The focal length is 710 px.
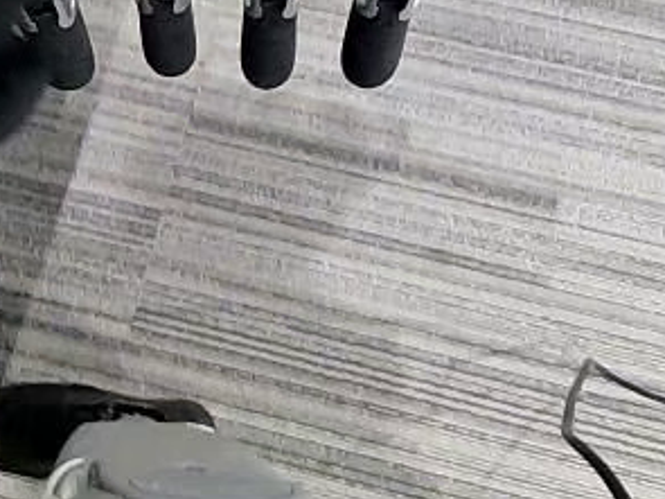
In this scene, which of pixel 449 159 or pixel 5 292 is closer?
pixel 5 292

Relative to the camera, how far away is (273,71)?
0.215 meters

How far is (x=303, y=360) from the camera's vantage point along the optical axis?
56.6cm

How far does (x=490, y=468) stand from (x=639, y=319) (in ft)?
0.562

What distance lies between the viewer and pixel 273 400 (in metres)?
0.556

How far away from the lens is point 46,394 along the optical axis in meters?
0.511

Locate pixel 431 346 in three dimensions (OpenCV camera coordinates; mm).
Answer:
(75, 74, 583)

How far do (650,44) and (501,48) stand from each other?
133 millimetres

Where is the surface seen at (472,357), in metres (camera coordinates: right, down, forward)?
(0.105, 0.082, 0.587)

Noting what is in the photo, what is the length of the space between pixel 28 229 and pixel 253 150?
0.198 meters

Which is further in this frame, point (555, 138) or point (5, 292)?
point (555, 138)

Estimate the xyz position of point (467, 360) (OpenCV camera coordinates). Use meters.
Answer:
(0.102, 0.084, 0.586)

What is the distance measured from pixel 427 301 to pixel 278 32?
0.415 meters

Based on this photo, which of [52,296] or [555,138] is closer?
[52,296]

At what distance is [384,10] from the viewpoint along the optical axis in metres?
0.163

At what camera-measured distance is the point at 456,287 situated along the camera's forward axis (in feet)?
1.953

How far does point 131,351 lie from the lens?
0.546 meters

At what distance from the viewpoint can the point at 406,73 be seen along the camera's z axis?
0.628m

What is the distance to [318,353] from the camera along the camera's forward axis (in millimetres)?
568

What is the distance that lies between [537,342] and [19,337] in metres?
0.406

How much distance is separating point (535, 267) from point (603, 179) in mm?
100
